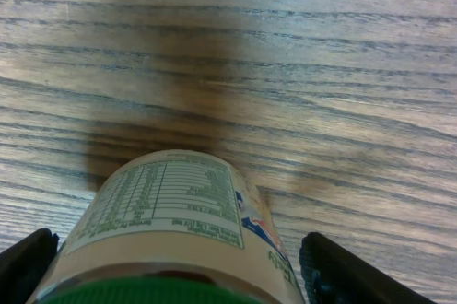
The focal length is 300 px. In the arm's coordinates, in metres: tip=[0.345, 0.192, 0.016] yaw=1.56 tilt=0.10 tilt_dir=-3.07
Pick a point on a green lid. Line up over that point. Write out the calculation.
Green lid: at (156, 290)
Going straight down, the gripper lands at: (187, 208)
Error right in the picture: about -0.004 m
Error up in the picture: about 0.024 m (as if seen from straight overhead; perspective puts the point's pixel below the landing spot)
Picture right, in the arm's axes = (cos(yaw), sin(yaw)) = (cos(1.56), sin(1.56)) = (0.011, 1.000)
Picture up, in the arm's axes = (-sin(yaw), cos(yaw)) = (-1.000, 0.011)
Move = error right * picture right + error up * picture up = -0.004 * (0.011, 1.000) + 0.024 * (-1.000, 0.011) = (-0.024, -0.004) m
New position = tip + move = (0.345, 0.192) + (-0.024, -0.004) = (0.321, 0.188) m
Distance to move = sqrt((-0.024)^2 + (-0.004)^2) = 0.024 m
Lined up already (within 0.02 m)? 0.024 >= 0.02, so no
